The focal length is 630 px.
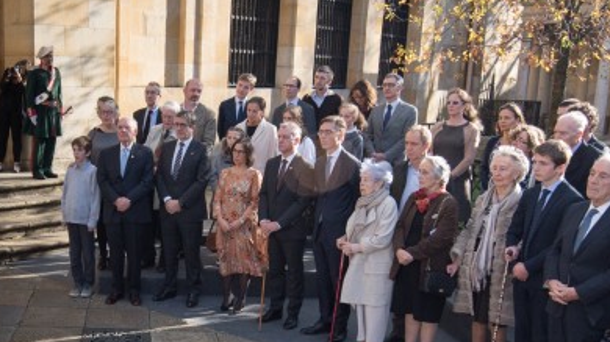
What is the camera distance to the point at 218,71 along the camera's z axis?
12682 mm

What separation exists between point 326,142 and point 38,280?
360cm

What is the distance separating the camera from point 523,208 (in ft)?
16.1

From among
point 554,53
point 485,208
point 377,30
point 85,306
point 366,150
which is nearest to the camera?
point 485,208

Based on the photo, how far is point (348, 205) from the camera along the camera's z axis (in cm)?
595

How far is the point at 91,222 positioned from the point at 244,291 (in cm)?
172

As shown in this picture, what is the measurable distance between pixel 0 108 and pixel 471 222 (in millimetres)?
7263

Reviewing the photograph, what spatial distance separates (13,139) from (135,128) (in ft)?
12.8

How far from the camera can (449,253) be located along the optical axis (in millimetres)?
5267

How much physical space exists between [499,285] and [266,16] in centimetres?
1038

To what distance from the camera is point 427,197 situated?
17.2 ft

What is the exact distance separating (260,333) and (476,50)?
11.3m

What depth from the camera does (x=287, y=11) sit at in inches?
563

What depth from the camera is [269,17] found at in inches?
562

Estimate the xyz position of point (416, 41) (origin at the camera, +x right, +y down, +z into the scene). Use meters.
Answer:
(3.03, -3.71, 18.62)

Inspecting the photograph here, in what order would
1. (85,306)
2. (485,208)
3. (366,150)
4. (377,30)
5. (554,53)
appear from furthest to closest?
(377,30), (554,53), (366,150), (85,306), (485,208)

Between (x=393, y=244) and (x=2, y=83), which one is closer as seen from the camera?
(x=393, y=244)

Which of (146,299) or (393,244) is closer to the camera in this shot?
(393,244)

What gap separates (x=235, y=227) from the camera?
617cm

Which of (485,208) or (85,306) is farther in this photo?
(85,306)

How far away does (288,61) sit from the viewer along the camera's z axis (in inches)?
567

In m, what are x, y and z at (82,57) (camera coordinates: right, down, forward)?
(-3.62, -1.85, 9.67)

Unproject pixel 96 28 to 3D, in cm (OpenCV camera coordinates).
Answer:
(-344, -235, 984)
